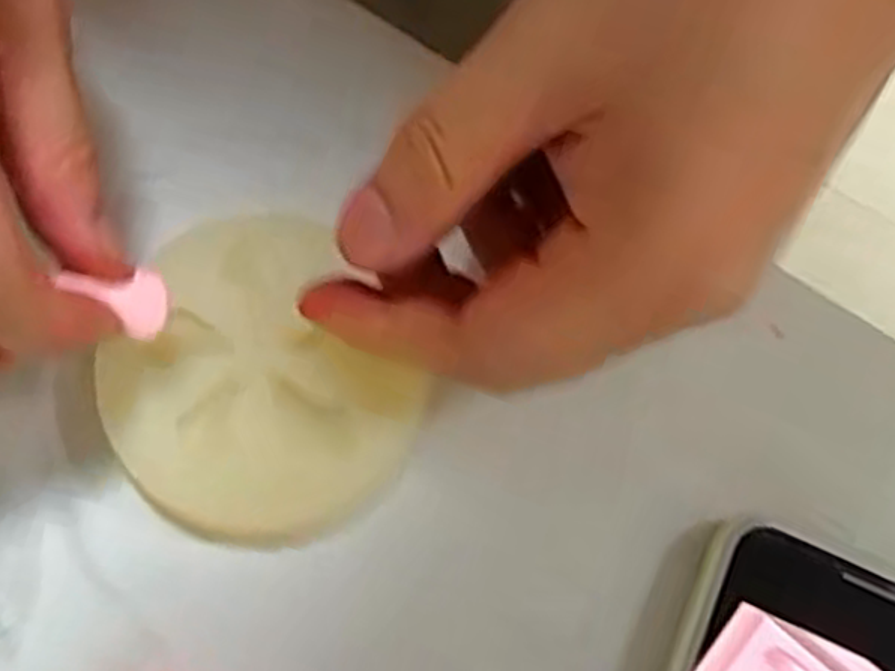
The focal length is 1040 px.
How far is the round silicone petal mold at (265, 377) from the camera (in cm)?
26.6
